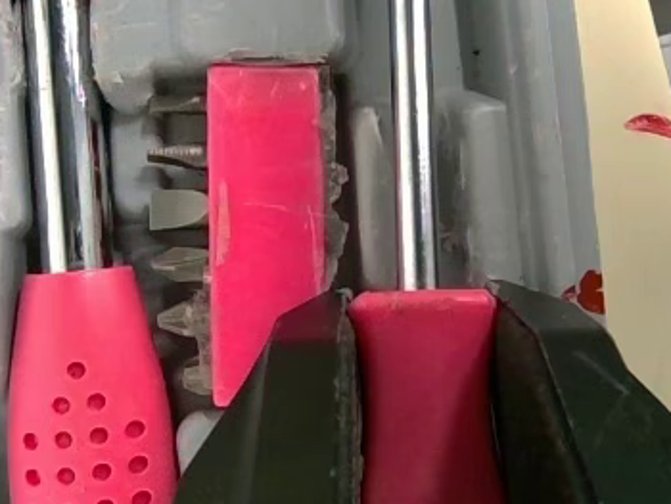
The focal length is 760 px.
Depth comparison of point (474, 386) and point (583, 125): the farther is point (583, 125).
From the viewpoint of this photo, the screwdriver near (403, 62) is 10.5 cm away.
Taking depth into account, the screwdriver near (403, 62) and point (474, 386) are 4.6 cm apart.
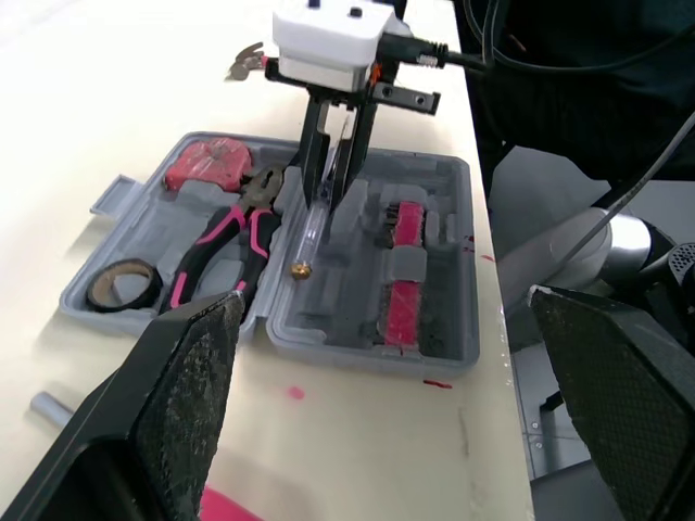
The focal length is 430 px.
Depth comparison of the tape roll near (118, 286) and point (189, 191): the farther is point (189, 191).
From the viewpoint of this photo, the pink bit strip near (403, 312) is 24.0 cm away.
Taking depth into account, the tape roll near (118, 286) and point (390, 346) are 16.4 cm apart.
